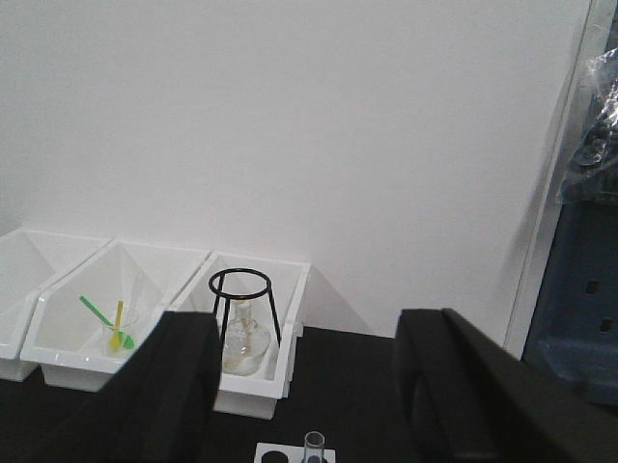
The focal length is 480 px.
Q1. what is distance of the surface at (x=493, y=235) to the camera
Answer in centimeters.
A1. 68.7

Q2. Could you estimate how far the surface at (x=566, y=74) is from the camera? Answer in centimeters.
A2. 60.9

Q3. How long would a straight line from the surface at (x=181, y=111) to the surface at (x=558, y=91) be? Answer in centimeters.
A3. 50.6

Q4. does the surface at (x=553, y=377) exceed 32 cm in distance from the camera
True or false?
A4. True

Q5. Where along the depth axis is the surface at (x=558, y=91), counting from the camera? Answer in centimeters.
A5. 61.6

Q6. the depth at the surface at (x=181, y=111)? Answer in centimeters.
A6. 68.2

